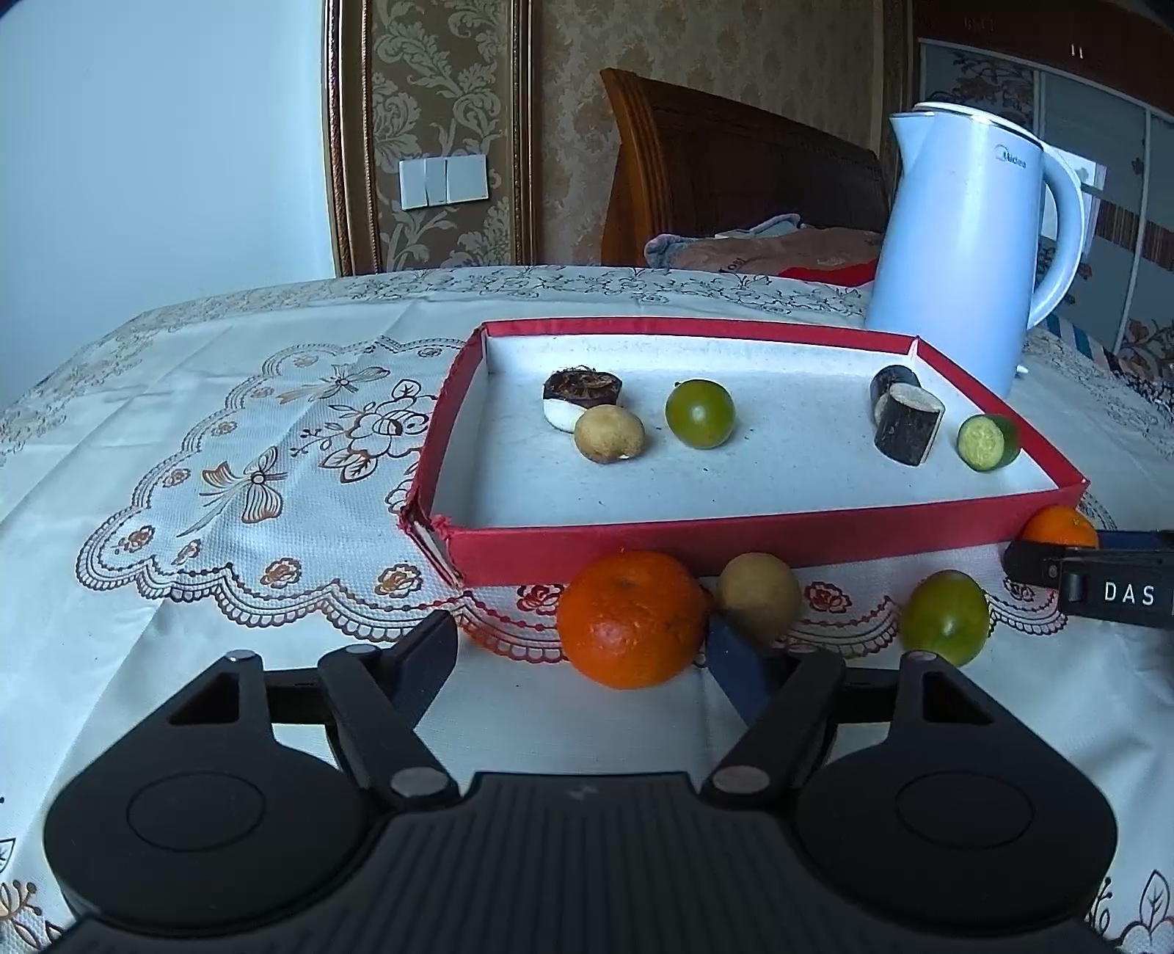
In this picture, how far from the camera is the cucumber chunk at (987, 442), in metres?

0.249

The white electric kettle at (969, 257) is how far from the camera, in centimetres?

31.5

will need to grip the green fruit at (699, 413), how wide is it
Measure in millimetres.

35

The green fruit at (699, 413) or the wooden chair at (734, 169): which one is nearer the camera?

green fruit

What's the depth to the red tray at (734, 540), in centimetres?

18.0

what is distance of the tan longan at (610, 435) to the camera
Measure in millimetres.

243

